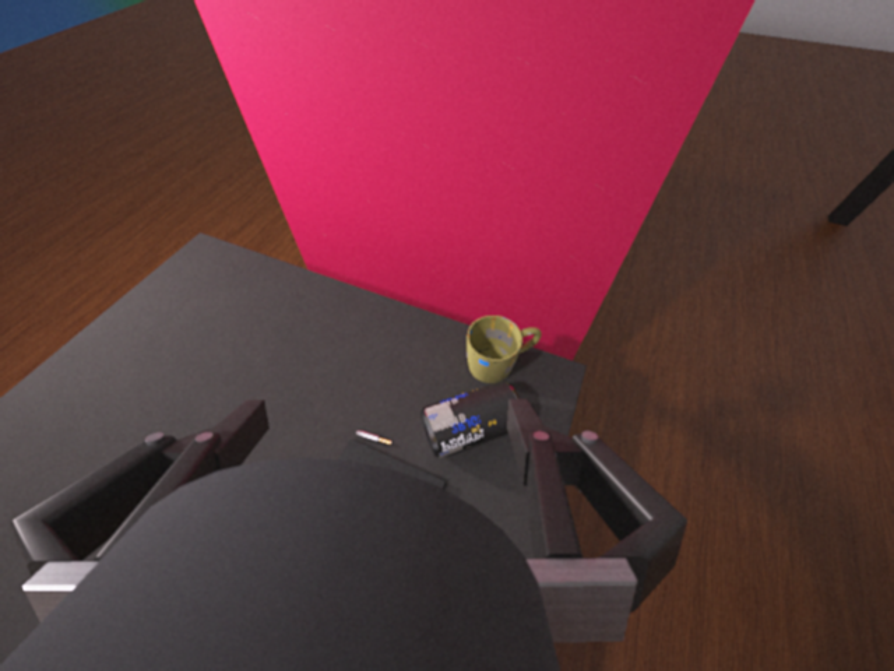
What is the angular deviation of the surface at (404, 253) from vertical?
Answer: 0 degrees
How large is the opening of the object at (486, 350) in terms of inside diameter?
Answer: 71 millimeters
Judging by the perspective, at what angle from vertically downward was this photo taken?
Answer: 35 degrees
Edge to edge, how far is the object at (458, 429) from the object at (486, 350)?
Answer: 14 millimeters
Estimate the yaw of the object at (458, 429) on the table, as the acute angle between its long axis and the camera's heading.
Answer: 70 degrees
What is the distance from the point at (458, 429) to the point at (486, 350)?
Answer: 163 millimeters
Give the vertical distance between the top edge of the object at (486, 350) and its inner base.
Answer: 66 millimeters
